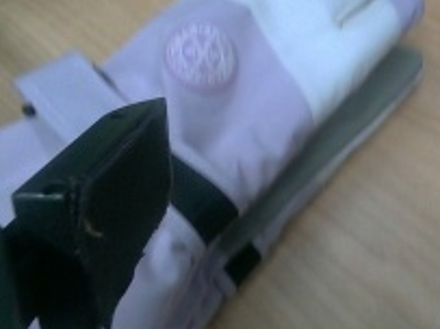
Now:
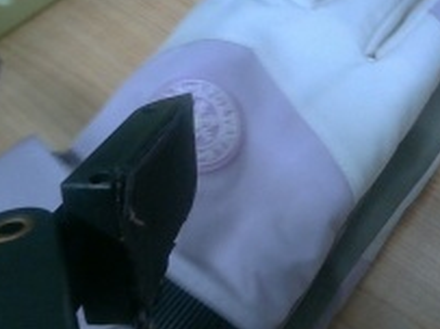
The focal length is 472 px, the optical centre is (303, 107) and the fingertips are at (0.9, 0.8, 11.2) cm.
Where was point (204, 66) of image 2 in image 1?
[212, 16]
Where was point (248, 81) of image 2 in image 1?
[243, 31]
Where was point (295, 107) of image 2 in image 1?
[277, 54]
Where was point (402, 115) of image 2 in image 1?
[355, 70]
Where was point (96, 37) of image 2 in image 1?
out of view
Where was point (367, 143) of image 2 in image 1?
[327, 85]
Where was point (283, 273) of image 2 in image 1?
[258, 162]
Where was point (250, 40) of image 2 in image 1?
[248, 1]
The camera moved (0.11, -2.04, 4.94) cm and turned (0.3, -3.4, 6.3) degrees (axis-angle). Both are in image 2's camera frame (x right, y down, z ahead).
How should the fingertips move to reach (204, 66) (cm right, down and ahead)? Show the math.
In image 1: (212, 16)
Lens distortion: small
With the camera's turn undone = (212, 16) rotated by (-0.3, 3.4, -6.3) degrees = (232, 28)
Shift in y = 28 − 66 = -38 px
Pixels from centre = 28 − 107 = -79 px
Depth = (focal length × move down − pixels from centre × move ahead) ÷ shift = (472 × (-2.04) − (-79) × 4.94) ÷ (-38) = (-962.88 − (-390.26)) ÷ (-38) = -572.62 ÷ (-38) = 15.1 cm
Right of the camera = (x − centre x) × depth ÷ focal length = (204 − 303) × 15.1 ÷ 472 = -3.2 cm
Down from the camera = (y − centre y) × depth ÷ focal length = (66 − 107) × 15.1 ÷ 472 = -1.3 cm
Offset = (right, down, depth) − fingertips = (-3.2, -1.3, 15.1) − (0.9, 0.8, 11.2) = (-4.1, -2.1, 3.9) cm
Between the fingers? no
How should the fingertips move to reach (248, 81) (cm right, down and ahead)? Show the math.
In image 1: (243, 31)
Lens distortion: small
With the camera's turn undone = (243, 31) rotated by (-0.3, 3.4, -6.3) degrees = (263, 39)
Shift in y = 39 − 81 = -42 px
Pixels from centre = 39 − 107 = -68 px
Depth = (focal length × move down − pixels from centre × move ahead) ÷ shift = (472 × (-2.04) − (-68) × 4.94) ÷ (-42) = (-962.88 − (-335.92)) ÷ (-42) = -626.96 ÷ (-42) = 14.9 cm
Right of the camera = (x − centre x) × depth ÷ focal length = (248 − 303) × 14.9 ÷ 472 = -1.7 cm
Down from the camera = (y − centre y) × depth ÷ focal length = (81 − 107) × 14.9 ÷ 472 = -0.8 cm
Offset = (right, down, depth) − fingertips = (-1.7, -0.8, 14.9) − (0.9, 0.8, 11.2) = (-2.6, -1.6, 3.7) cm
Between the fingers? no
